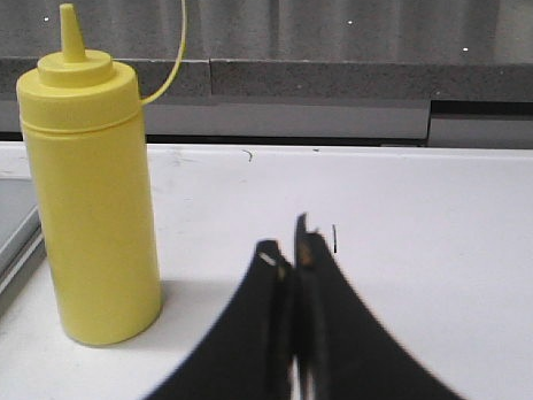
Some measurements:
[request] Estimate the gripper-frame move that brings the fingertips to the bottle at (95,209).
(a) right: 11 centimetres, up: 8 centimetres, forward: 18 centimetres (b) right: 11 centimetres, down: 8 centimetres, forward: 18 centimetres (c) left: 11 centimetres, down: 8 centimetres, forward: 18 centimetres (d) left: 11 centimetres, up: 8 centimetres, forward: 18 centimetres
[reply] (c)
